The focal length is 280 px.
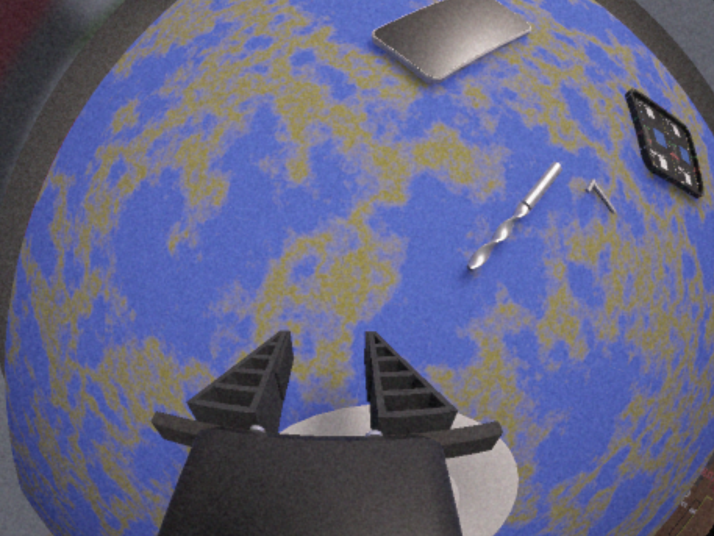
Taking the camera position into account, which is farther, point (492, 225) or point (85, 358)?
point (85, 358)

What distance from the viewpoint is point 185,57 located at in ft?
0.640

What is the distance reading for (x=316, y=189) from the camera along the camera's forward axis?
6.98 inches

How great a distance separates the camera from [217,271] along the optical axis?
0.180 metres

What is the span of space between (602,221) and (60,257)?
0.542 m

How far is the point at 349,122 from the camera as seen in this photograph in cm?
17.8

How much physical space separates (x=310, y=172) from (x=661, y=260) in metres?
0.322

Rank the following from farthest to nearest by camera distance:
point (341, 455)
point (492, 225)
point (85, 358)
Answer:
point (85, 358) → point (492, 225) → point (341, 455)

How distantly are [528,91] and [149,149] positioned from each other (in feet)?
1.092

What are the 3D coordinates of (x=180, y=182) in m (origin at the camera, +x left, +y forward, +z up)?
(0.139, 0.186, 0.068)

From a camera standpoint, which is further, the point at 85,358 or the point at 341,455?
the point at 85,358

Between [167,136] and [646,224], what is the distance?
43.4 centimetres

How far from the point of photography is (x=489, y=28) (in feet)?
0.542

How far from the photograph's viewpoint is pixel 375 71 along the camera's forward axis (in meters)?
0.179

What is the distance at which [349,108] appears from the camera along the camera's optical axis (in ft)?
0.585

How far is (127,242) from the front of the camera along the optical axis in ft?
0.618

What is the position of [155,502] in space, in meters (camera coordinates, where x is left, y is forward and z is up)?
(0.219, 0.177, -0.264)
